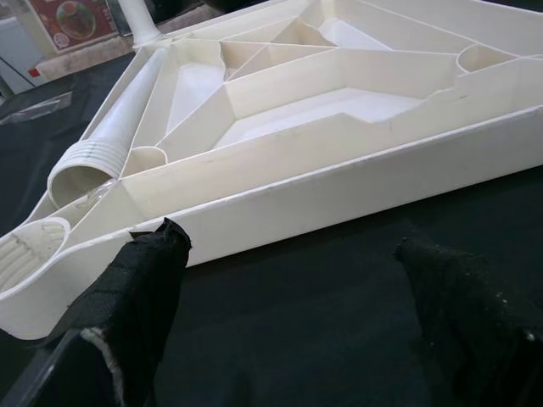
How far does the point at (478,209) lie from the point of view of this shot? Answer in centimetres. Number only.
15.0
What distance separates the point at (301,376) from the camera? Answer in centimetres. Number only.
11.8
Which is the more distant of the point at (228,120) and the point at (367,283)?
point at (228,120)
For this photo, is the point at (237,326) or the point at (181,131) closer to the camera?
point at (237,326)
Depth reading at the point at (395,221)? Answer in centimetres. Number only.
15.8
What's the spatial distance between the point at (478,209) and the point at (181,131)? Answer in centimetres. Number only.
17.1
